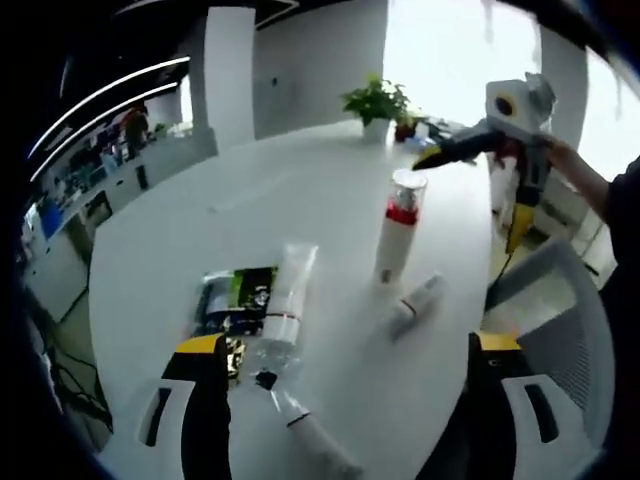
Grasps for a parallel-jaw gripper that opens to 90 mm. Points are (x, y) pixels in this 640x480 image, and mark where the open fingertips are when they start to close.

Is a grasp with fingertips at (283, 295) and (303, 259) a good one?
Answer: No

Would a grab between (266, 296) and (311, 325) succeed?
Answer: Yes

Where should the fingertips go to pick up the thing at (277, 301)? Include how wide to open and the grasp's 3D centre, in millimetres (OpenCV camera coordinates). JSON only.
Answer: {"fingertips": [[269, 287], [314, 289]], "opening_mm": 67, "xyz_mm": [-68, 59, 289]}

